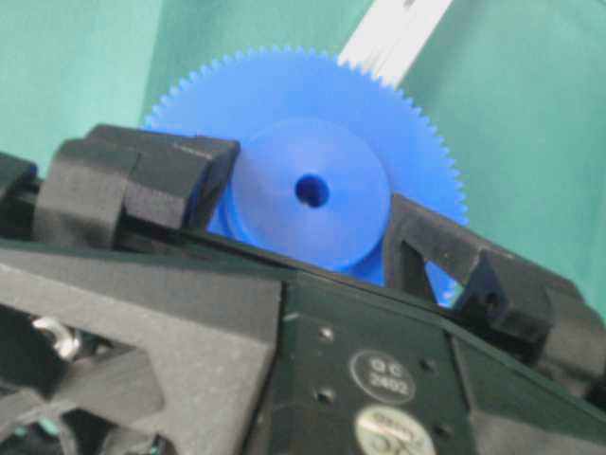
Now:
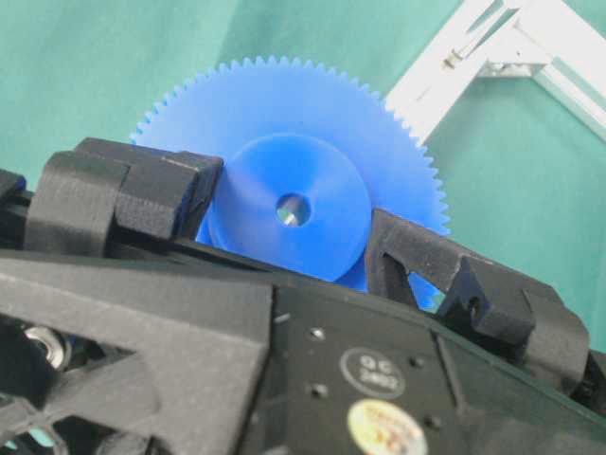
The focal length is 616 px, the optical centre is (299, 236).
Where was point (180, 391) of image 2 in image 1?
moved
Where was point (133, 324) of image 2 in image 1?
moved
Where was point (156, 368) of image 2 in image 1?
moved
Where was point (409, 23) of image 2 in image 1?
out of view
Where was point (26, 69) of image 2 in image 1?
out of view
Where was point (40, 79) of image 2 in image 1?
out of view
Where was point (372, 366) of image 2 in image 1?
moved
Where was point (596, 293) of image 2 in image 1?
[586, 200]
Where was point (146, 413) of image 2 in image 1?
moved
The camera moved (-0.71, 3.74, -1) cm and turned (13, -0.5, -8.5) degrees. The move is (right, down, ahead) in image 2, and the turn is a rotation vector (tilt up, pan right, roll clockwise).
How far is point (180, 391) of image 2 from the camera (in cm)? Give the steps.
In image 1: it moved, so can't triangulate
Depth ≈ 8.7 cm
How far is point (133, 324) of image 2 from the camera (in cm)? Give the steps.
In image 1: it moved, so can't triangulate
Depth ≈ 8.9 cm
